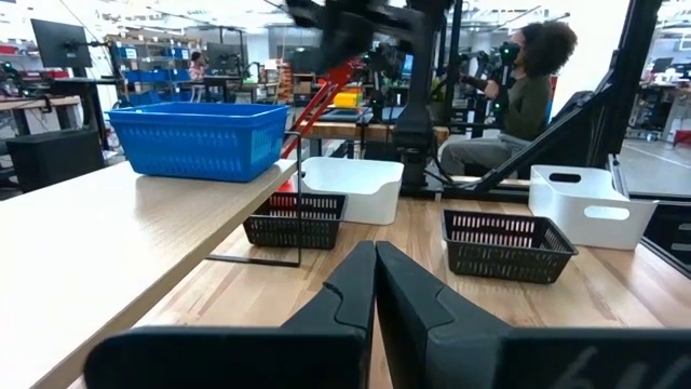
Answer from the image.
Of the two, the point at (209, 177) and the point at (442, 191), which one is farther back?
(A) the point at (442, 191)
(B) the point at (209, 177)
A
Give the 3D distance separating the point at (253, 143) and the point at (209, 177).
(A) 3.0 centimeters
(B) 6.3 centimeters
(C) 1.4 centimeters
B
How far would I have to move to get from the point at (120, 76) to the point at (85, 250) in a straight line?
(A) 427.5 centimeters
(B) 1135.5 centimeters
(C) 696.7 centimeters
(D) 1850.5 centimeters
A
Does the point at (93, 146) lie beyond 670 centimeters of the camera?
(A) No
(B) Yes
A
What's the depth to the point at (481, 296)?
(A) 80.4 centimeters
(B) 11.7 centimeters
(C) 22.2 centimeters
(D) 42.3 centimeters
D
